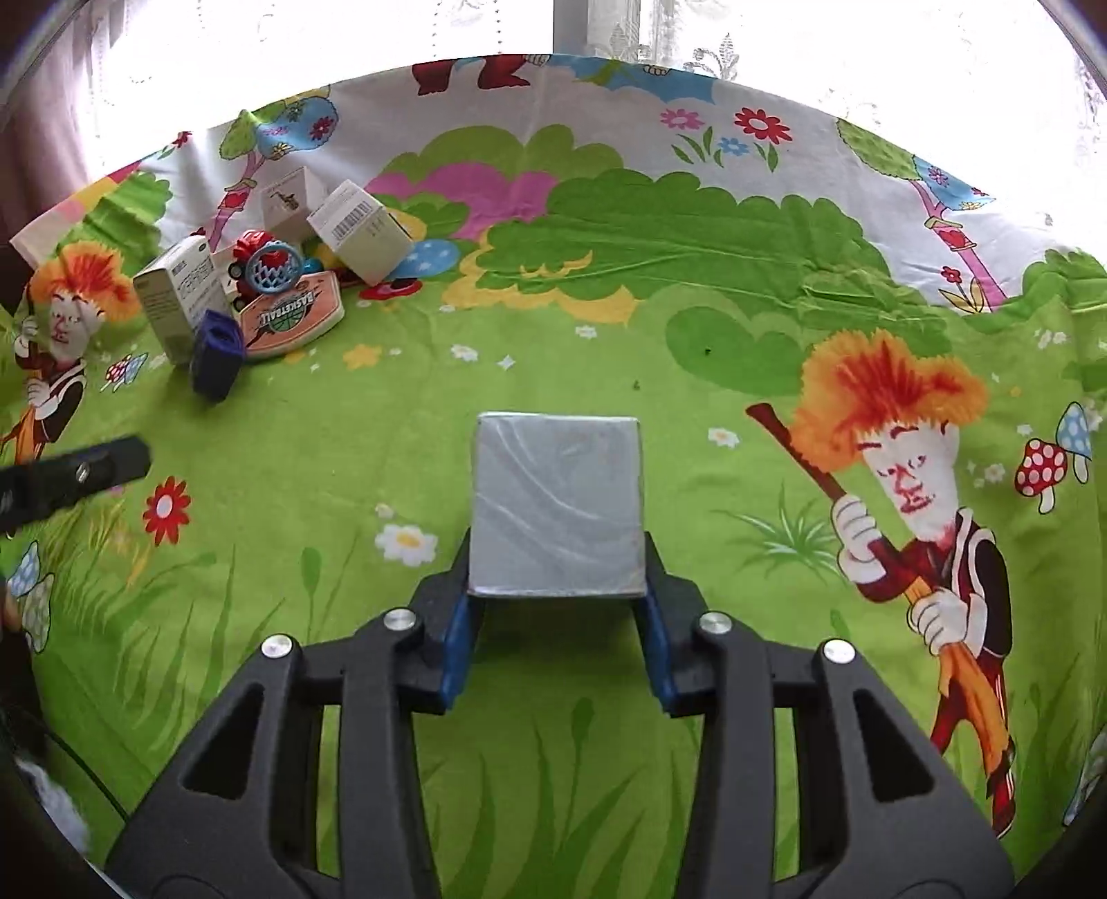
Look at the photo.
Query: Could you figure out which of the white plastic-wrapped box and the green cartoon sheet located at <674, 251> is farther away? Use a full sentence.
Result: Looking at the white plastic-wrapped box and the green cartoon sheet, the one further back is the green cartoon sheet.
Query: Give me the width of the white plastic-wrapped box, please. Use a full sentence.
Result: Side to side, the width of the white plastic-wrapped box is about 3.8 cm.
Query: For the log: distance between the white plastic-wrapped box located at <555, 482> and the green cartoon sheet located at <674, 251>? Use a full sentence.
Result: From the white plastic-wrapped box located at <555, 482> to the green cartoon sheet located at <674, 251> it is 18.2 cm.
